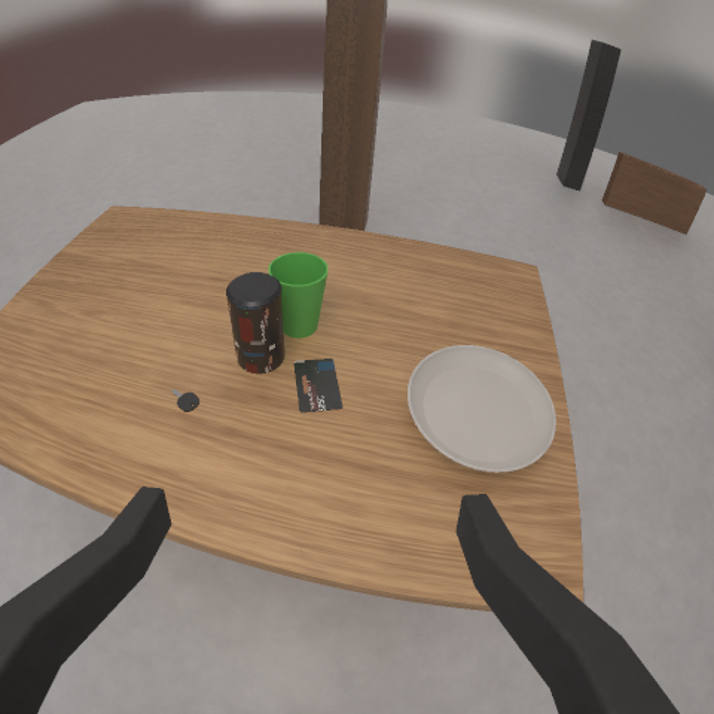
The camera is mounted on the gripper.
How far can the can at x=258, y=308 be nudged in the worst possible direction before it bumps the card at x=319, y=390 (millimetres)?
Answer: 14
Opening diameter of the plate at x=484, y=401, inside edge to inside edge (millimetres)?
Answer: 192
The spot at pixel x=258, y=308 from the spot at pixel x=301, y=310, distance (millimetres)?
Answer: 97
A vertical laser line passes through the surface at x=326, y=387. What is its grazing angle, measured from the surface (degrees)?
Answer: 90
